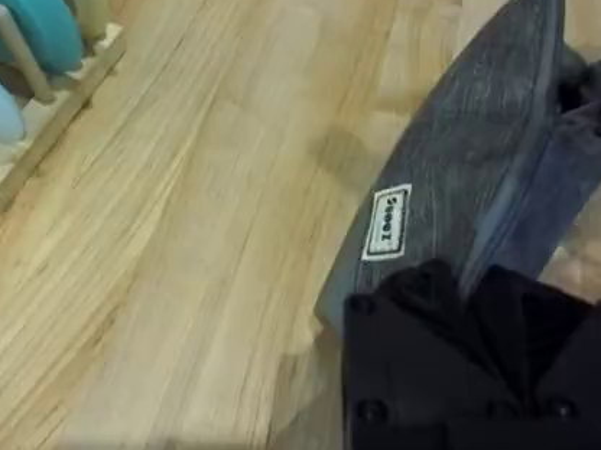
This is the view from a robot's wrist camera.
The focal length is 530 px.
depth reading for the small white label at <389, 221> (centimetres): 23.3
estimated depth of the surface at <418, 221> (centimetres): 22.5
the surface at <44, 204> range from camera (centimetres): 26.7
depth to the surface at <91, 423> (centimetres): 22.2
